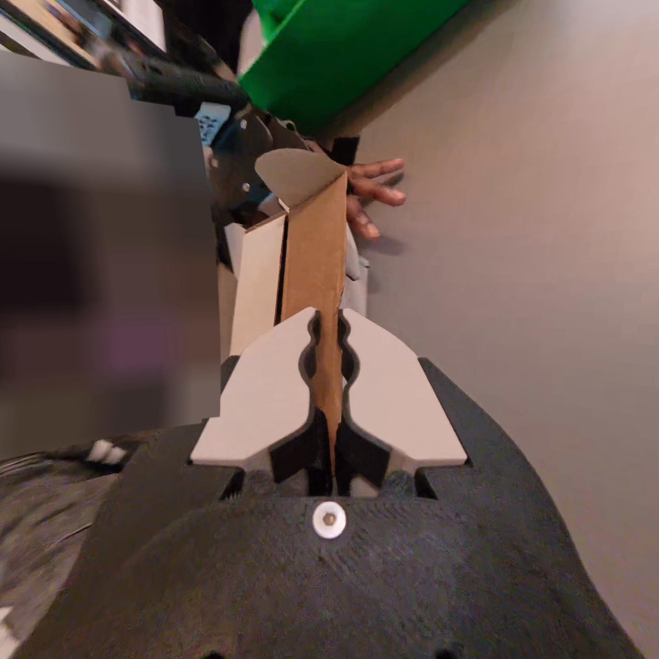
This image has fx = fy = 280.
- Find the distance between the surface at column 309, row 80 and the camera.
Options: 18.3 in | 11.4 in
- 11.4 in
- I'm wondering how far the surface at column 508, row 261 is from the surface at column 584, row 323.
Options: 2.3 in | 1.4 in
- 2.3 in
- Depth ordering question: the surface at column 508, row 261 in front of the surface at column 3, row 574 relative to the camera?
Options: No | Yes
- Yes
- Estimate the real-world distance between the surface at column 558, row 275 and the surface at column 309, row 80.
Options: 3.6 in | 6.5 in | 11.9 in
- 11.9 in
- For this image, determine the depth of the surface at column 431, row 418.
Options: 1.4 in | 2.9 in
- 2.9 in
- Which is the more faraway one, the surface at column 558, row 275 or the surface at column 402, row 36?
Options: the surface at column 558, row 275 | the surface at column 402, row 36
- the surface at column 402, row 36
